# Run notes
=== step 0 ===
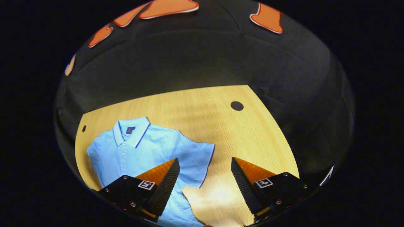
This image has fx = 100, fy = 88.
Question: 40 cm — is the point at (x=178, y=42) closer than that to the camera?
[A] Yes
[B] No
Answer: A

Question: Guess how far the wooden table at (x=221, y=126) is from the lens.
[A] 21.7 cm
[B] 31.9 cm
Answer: B

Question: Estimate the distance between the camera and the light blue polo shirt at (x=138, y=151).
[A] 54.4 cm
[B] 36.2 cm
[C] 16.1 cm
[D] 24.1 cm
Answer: D

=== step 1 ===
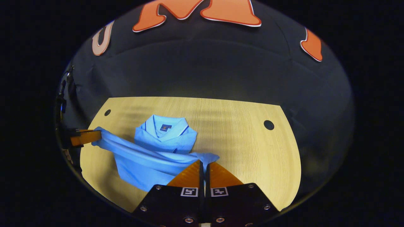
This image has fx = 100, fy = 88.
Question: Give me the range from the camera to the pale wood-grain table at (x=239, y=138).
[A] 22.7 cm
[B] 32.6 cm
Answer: B

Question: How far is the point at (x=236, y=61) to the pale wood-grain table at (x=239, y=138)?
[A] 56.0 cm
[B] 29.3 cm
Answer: B

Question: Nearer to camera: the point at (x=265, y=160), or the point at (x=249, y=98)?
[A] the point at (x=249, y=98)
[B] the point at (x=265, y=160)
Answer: B

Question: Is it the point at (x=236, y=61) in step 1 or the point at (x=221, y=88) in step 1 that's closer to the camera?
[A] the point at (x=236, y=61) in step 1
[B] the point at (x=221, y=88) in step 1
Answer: A

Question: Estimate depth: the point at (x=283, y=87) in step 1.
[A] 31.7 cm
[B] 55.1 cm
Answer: A

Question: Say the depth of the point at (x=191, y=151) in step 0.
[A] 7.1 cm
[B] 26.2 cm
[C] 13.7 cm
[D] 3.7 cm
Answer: B

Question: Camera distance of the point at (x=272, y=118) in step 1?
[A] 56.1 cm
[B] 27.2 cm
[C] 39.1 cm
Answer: C

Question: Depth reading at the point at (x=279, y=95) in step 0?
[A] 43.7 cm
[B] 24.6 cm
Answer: A

